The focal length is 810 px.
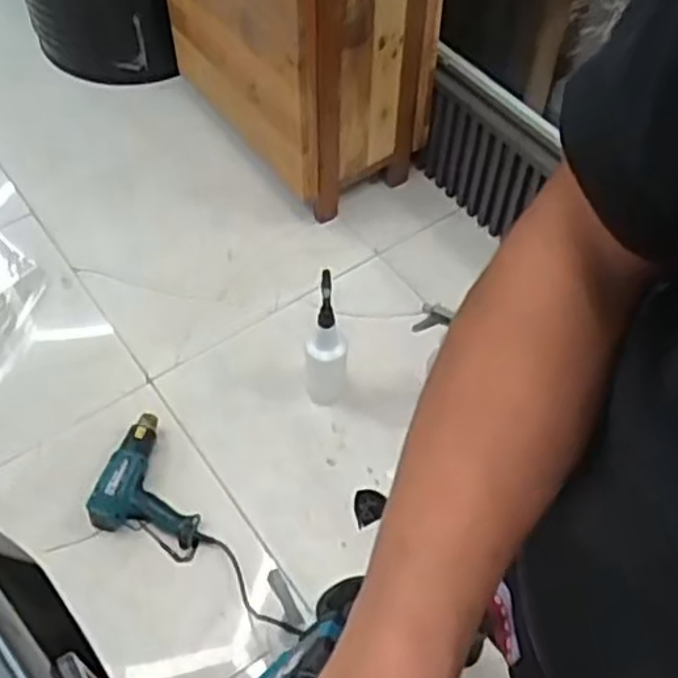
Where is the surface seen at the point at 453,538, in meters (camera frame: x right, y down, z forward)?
(0.048, 0.085, 0.346)

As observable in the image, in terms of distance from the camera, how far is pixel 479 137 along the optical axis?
1791mm

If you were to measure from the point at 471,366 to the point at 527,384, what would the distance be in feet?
0.090

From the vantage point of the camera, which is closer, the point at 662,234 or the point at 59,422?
the point at 662,234

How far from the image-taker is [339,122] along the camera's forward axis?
1810mm

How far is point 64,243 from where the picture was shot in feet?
6.416

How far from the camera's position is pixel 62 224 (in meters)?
1.979

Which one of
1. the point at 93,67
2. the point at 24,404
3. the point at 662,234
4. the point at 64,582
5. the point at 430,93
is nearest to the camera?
the point at 662,234

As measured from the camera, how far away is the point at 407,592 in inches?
13.25

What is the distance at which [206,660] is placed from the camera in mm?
1408

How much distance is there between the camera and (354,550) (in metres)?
1.529

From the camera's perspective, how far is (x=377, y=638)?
1.068 feet

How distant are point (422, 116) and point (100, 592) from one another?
4.199 ft

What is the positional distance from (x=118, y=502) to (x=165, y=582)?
0.575 feet

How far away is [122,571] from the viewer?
58.21 inches

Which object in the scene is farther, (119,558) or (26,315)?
(26,315)

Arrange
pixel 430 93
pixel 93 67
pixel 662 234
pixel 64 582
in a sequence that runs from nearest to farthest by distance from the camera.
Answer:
pixel 662 234, pixel 64 582, pixel 430 93, pixel 93 67

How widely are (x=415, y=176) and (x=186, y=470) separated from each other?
0.953m

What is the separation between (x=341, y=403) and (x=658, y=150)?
1457mm

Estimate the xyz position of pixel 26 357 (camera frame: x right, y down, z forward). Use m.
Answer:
(-0.678, 0.040, 1.754)

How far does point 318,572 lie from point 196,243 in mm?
838

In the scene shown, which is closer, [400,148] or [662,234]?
[662,234]

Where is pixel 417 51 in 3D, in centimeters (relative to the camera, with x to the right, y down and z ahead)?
(17.0, -62.2, 176.3)
